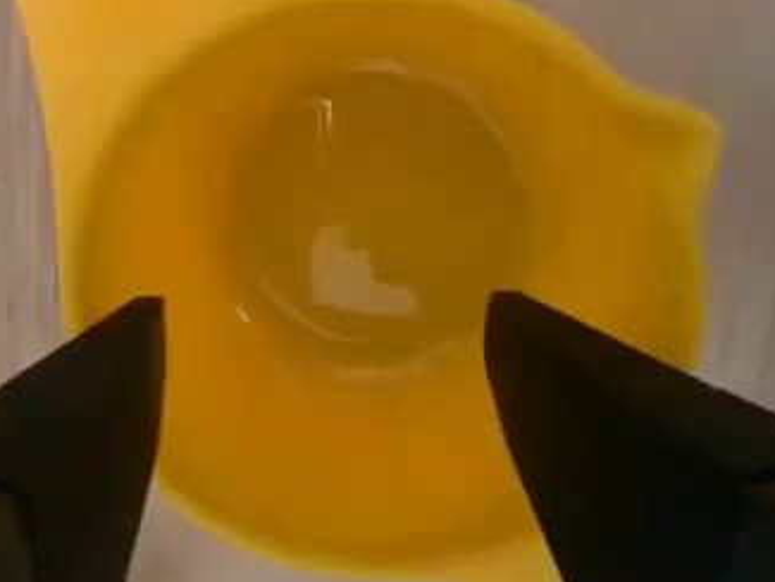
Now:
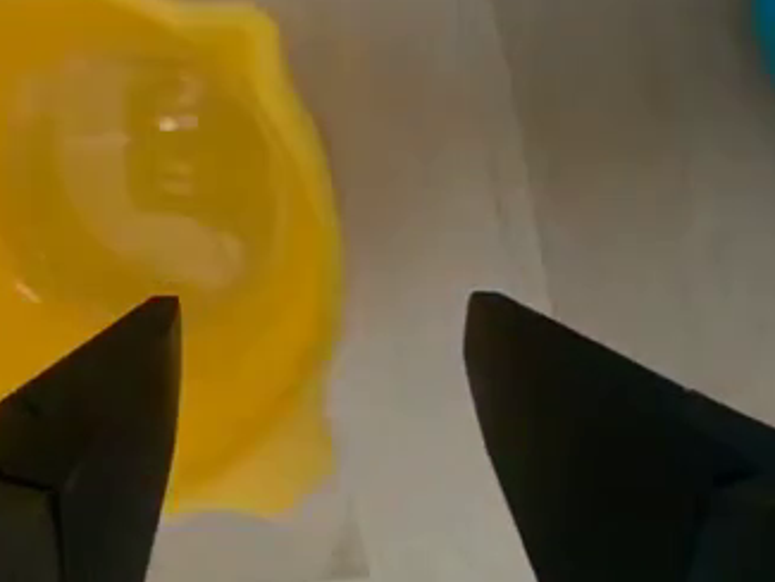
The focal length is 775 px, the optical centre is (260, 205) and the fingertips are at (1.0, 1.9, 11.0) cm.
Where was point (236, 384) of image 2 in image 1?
[437, 475]
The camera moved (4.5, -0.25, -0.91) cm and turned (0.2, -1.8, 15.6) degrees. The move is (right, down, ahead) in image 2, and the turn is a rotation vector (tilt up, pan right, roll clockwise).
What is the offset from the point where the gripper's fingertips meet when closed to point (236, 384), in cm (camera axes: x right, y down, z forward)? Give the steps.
Match in image 1: (437, 475)
Lens distortion: small
With the camera's turn undone = (437, 475) rotated by (-0.2, 1.8, -15.6) degrees = (530, 419)
Shift in x = 530 - 236 = 294 px
Pixels from centre = 530 - 260 = 270 px
Depth = (focal length * move right - pixels from centre * move ahead) / shift = (775 * 4.5 - 270 * (-0.91)) / 294 = (3487.5 - (-245.7)) / 294 = 3733.2 / 294 = 12.7 cm
Right of the camera = (x - centre x) * depth / focal length = (236 - 260) * 12.7 / 775 = -0.4 cm
Down from the camera = (y - centre y) * depth / focal length = (384 - 205) * 12.7 / 775 = 2.9 cm
From the fingertips = (right, down, depth) - fingertips = (-0.4, 2.9, 12.7) - (1.0, 1.9, 11.0) = (-1.4, 1.0, 1.7) cm
Between the fingers? maybe
